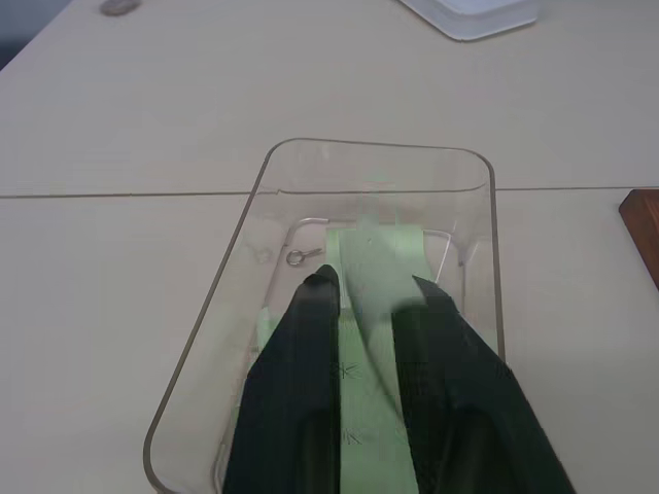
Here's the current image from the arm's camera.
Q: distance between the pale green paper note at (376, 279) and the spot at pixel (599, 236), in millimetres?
Around 182 millimetres.
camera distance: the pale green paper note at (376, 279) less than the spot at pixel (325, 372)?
no
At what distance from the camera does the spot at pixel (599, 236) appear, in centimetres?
Roughly 21.0 centimetres.
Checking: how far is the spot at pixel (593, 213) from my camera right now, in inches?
Somewhere near 8.6 inches.
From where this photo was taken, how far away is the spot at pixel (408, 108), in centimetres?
Depth: 29.3 centimetres.
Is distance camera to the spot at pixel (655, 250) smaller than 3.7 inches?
no
